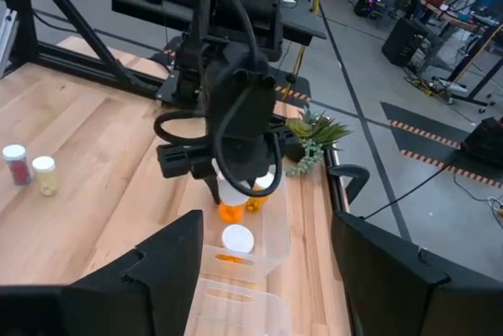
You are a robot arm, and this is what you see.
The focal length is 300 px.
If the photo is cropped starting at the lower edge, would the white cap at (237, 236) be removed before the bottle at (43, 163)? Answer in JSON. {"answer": "yes"}
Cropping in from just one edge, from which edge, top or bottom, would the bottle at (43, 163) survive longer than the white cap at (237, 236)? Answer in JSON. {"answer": "bottom"}
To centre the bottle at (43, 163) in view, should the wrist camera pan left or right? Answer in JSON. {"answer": "left"}
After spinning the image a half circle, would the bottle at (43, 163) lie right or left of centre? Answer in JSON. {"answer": "right"}
